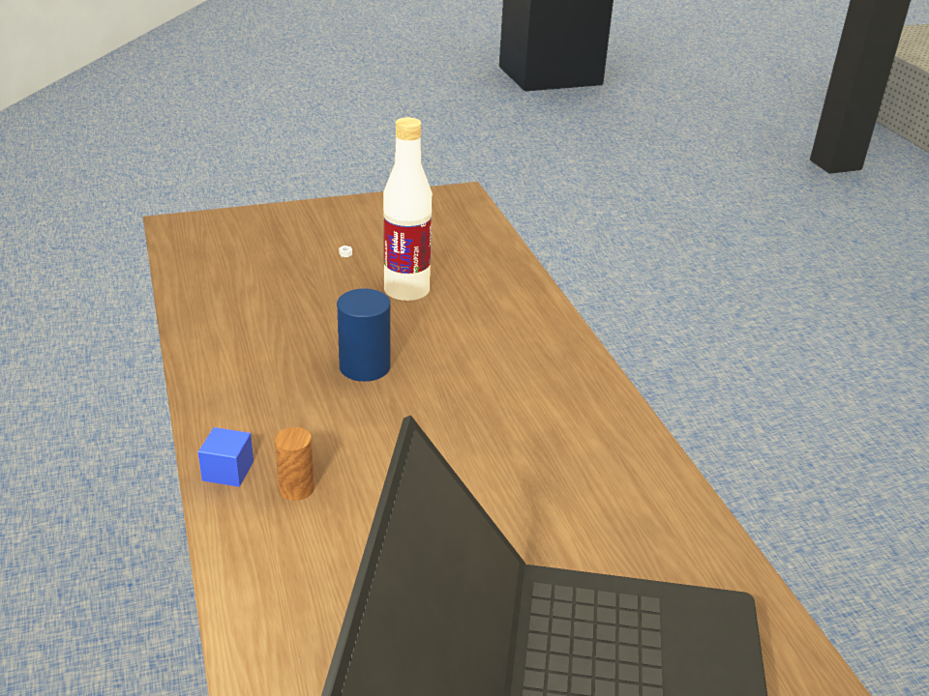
the cube depth estimate (millimetres)	975
the bottle depth estimate (millimetres)	1229
the cylinder @ (294, 463) depth estimate (millimetres)	956
length of the bottle (millimetres)	236
the bottle breadth (millimetres)	57
